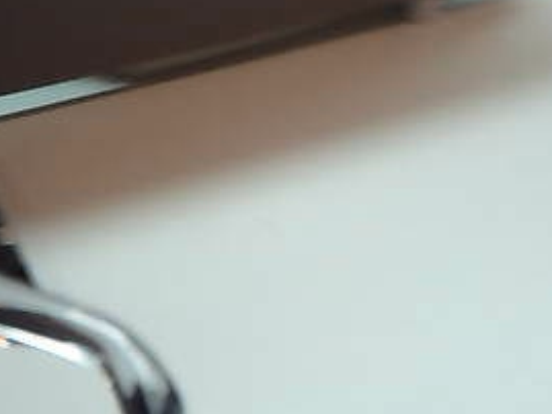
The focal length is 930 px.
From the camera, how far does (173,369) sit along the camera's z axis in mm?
392

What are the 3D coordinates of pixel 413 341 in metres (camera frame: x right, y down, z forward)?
(0.060, 0.059, 0.411)

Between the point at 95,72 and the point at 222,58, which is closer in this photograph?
the point at 95,72

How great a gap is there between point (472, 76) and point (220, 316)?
0.26 m

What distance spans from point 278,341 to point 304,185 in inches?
4.48

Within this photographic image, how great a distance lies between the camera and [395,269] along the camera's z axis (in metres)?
0.45

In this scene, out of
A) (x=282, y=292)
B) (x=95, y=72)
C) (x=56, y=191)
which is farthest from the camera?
(x=95, y=72)

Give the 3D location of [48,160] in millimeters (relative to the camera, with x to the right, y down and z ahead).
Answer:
(-124, -25, 504)

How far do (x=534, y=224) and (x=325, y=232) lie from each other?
0.11 m

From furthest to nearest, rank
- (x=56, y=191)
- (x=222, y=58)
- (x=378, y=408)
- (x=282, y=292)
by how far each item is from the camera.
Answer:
1. (x=222, y=58)
2. (x=56, y=191)
3. (x=282, y=292)
4. (x=378, y=408)

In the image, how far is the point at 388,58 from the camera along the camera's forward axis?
0.60 meters

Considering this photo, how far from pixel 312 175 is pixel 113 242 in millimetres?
116

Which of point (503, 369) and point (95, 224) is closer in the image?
point (503, 369)

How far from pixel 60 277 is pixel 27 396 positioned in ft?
0.23

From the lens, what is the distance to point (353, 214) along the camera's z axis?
1.569 feet

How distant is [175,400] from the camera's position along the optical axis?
375 mm

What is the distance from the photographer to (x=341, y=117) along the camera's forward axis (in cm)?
54.8

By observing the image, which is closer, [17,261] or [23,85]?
[17,261]

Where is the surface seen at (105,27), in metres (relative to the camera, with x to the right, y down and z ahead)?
(-0.095, -0.100, 0.516)

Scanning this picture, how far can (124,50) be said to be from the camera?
53.2 cm

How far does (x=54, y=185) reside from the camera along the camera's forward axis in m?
0.49

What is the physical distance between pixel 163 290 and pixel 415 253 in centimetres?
12.4

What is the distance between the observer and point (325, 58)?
0.60 metres
